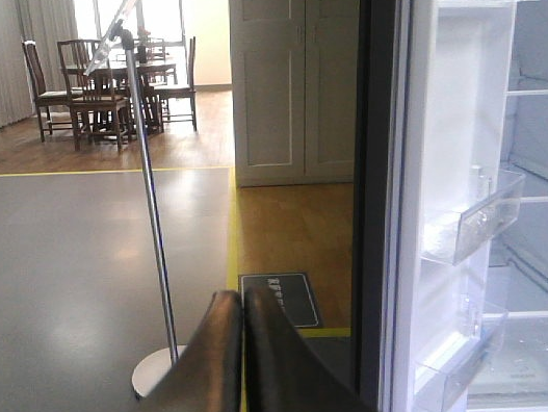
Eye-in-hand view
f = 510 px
1. Looking at this photo, what's the depth of the white panelled double door located at (x=284, y=72), in metres? Tell me briefly.
Around 3.43 meters.
2. distance from pixel (x=386, y=181) to the white panelled double door located at (x=284, y=72), in metres? Tell me briefly.
Straight line: 2.80 meters.
3. Compared to pixel (x=516, y=192), how much farther from the lens is pixel (x=33, y=319), in metres? Tell me briefly.
Estimated 1.05 meters.
4. How far away from the viewer does pixel (x=462, y=23) sit, in metres? Tell me briefly.
0.82 meters from the camera.
5. How much distance lies between pixel (x=454, y=42) and pixel (x=33, y=319), point to point, in metres? Tell me briefly.
Close to 1.82 meters.
6. Give the 3D distance separating pixel (x=462, y=23) and pixel (x=516, y=192). I need it in metres. Tell me briefly.
0.31 meters
7. i need the depth for pixel (x=269, y=87)
I need it in metres. Tell me briefly.
Close to 3.47 meters.
